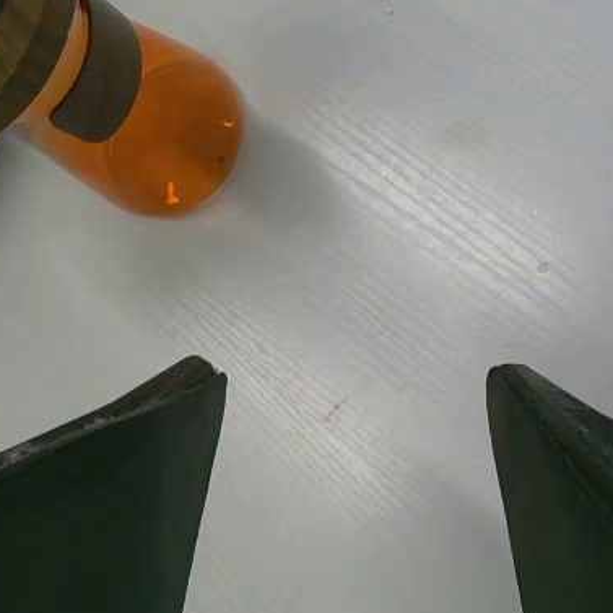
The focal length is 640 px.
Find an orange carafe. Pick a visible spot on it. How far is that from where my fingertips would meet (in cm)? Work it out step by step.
Where the fingertips would meet: pixel (352, 374), depth ≈ 14.9 cm
Orange carafe: pixel (169, 156), depth ≈ 28.8 cm
Ahead = object depth − fingertip depth = 28.8 − 14.9 = 13.9 cm
Right of the fingertips ≈ -8.5 cm
Down from the fingertips ≈ -8.1 cm
Total distance = √(ahead² + right² + down²) = √(13.9² + (-8.5)² + (-8.1)²) = 18.2 cm
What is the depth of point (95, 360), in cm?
33.7
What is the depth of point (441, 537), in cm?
27.5
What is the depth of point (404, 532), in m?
0.280
